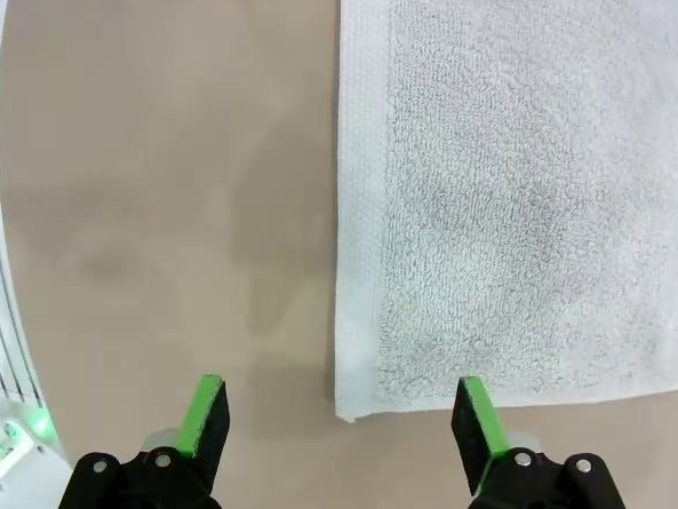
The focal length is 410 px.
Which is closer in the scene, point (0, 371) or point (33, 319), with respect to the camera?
point (33, 319)

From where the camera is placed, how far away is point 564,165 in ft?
0.463

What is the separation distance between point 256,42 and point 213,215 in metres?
0.066

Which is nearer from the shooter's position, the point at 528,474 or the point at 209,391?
the point at 528,474

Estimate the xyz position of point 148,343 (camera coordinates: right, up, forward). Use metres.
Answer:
(-0.085, -0.039, 0.168)

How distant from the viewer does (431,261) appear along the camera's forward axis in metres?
0.155

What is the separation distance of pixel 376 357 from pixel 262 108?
107 millimetres

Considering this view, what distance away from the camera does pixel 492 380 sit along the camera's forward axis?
168 millimetres

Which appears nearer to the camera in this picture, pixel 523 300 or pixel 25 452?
pixel 523 300

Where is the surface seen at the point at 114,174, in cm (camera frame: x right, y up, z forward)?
(-9.0, 3.3, 14.7)

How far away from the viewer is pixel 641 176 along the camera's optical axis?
141mm

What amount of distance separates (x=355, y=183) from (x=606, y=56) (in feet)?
0.385

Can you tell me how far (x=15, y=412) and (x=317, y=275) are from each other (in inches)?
17.57

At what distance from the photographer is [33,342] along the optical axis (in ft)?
0.561

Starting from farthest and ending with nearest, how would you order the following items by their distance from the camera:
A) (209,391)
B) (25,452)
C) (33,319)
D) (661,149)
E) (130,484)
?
(25,452)
(33,319)
(661,149)
(209,391)
(130,484)

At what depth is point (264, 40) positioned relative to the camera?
13.3cm

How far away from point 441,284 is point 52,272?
174mm

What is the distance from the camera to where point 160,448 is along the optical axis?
9.0 cm

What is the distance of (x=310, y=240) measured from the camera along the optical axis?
0.153m

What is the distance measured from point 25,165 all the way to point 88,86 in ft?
0.161

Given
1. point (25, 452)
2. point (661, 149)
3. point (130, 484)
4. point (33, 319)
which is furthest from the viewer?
point (25, 452)

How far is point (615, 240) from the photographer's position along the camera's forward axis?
0.149 m

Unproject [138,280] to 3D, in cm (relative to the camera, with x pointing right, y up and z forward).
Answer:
(-8.4, -1.1, 16.0)
